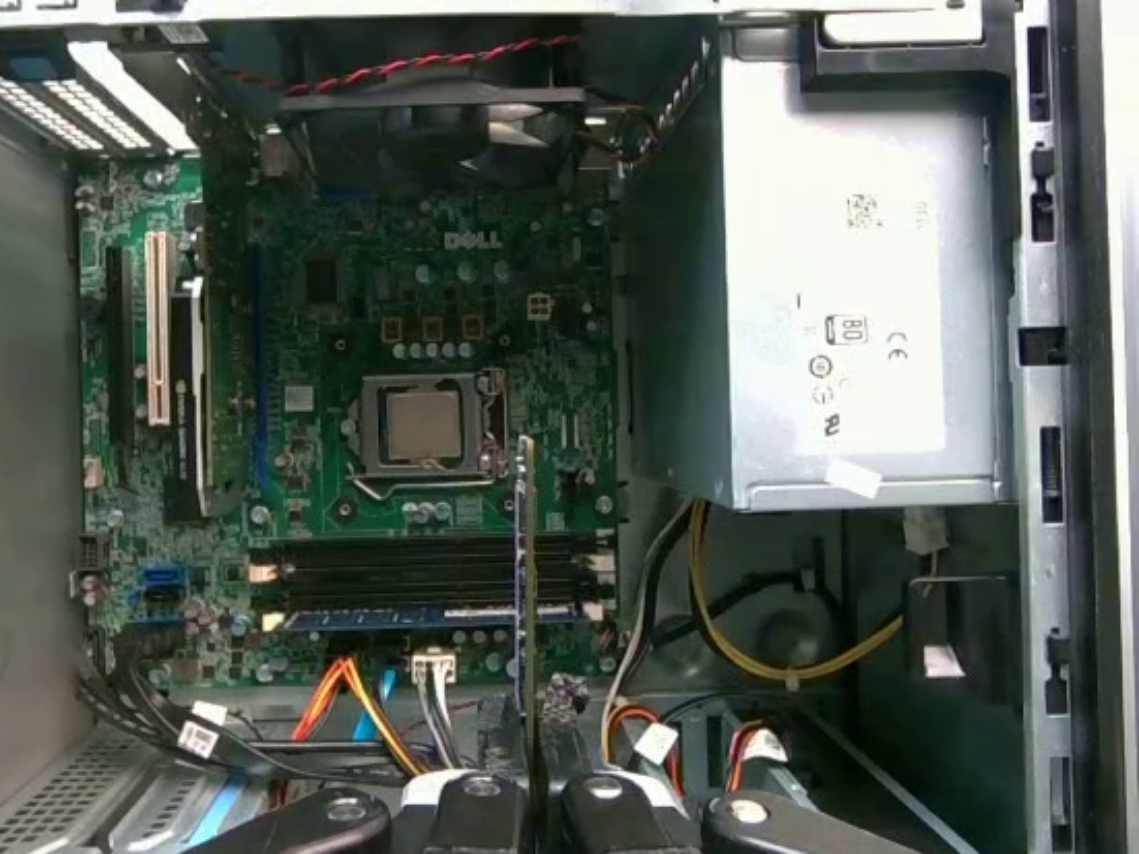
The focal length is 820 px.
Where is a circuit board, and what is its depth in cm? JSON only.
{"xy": [391, 338], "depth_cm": 36.8}
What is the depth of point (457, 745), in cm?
33.3
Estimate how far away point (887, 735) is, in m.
0.336
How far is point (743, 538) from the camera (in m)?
0.386
